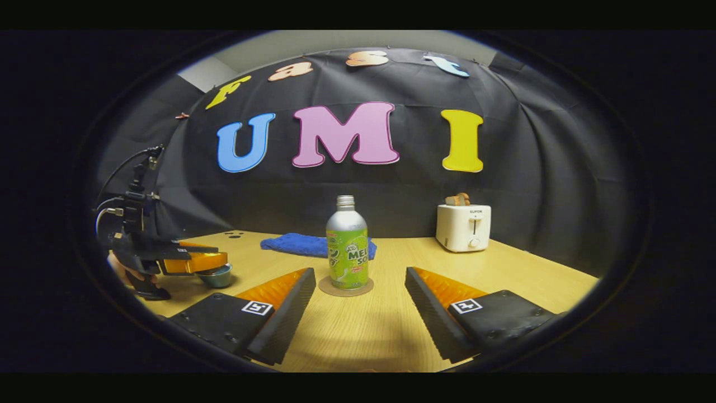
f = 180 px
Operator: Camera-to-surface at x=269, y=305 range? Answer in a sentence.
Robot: The surface at x=269, y=305 sits about 75 mm away.
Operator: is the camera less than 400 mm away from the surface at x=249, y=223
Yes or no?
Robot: no
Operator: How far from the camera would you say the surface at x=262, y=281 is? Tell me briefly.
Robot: 277 mm or so.
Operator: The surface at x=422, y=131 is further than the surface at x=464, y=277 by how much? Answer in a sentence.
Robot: The gap is 244 mm.
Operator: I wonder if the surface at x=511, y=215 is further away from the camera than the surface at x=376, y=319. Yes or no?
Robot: yes
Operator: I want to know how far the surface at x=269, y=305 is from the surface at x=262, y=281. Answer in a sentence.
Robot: My estimate is 264 mm.
